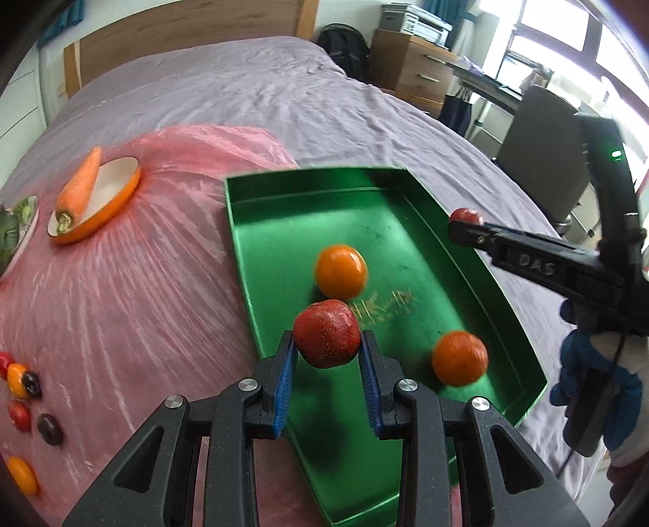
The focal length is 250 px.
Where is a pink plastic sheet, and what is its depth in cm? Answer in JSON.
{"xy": [122, 319], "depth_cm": 14.4}
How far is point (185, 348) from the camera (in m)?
0.15
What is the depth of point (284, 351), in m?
0.10
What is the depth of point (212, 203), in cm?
22.2
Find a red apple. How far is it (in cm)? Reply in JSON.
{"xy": [325, 330], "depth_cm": 10.3}
